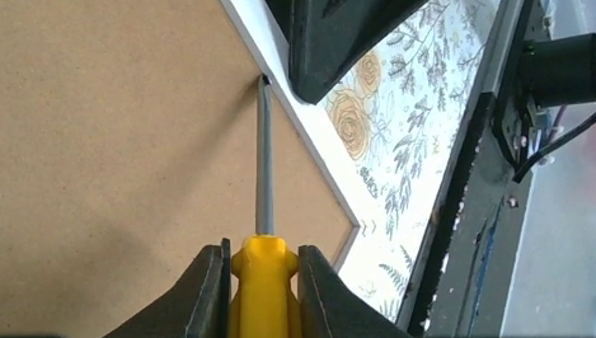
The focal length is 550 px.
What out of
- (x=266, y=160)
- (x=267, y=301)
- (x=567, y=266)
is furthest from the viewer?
(x=567, y=266)

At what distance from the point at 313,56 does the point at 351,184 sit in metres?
0.07

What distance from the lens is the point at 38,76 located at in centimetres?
14.6

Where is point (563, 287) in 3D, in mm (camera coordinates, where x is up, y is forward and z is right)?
(-137, 633, 304)

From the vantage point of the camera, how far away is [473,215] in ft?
1.42

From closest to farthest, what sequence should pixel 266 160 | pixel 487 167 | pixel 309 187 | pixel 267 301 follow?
pixel 267 301
pixel 266 160
pixel 309 187
pixel 487 167

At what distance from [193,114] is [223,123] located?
0.046 ft

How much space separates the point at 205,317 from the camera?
3.59 inches

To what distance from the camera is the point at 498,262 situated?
466 millimetres

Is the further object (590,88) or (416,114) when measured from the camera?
(590,88)

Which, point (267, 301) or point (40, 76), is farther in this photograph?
point (40, 76)

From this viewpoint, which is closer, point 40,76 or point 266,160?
point 40,76

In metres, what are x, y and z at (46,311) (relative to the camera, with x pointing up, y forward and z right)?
(-0.039, 0.143, -0.068)

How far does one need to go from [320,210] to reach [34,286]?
134 millimetres

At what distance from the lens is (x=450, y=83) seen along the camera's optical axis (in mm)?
416

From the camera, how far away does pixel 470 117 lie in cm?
44.7

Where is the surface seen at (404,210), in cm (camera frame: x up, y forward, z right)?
(-2.6, 35.0, 6.7)

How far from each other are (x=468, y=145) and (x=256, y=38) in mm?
272

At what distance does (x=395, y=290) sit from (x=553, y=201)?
36.4cm

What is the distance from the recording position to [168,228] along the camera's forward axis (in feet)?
0.58

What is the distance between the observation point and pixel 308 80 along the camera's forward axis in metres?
0.22

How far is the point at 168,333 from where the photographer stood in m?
0.08

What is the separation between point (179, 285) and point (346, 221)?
0.17 metres
